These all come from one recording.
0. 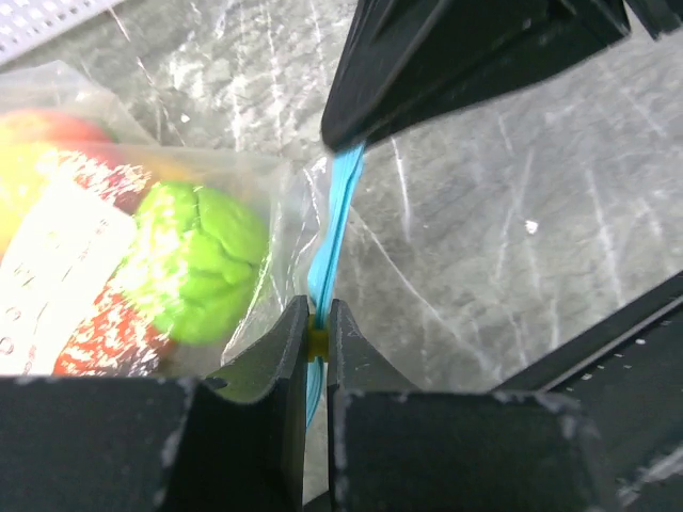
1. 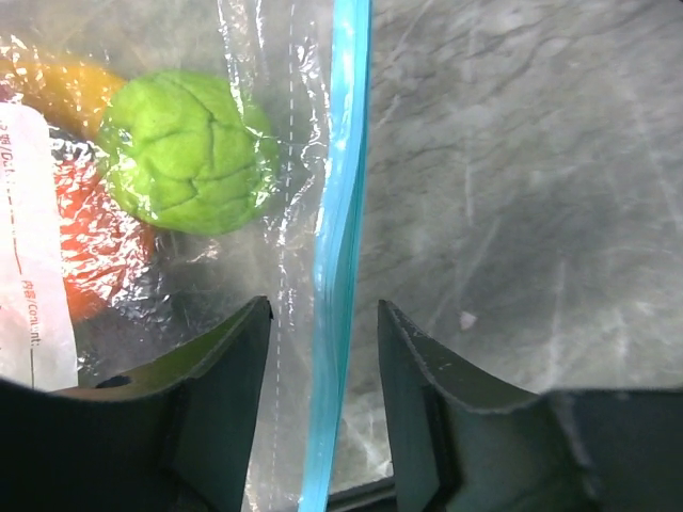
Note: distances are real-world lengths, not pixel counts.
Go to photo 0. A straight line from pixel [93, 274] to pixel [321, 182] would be 150 millimeters long.
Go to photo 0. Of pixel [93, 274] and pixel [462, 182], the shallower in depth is pixel [93, 274].
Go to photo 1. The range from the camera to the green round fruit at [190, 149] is 146 millimeters.
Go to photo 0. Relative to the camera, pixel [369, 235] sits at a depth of 271 millimeters.
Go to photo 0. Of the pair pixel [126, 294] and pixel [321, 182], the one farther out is pixel [321, 182].
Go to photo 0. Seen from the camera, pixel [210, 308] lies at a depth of 164 millimeters.
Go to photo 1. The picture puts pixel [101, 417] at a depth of 46 millimeters.
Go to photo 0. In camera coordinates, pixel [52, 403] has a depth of 33 millimeters.
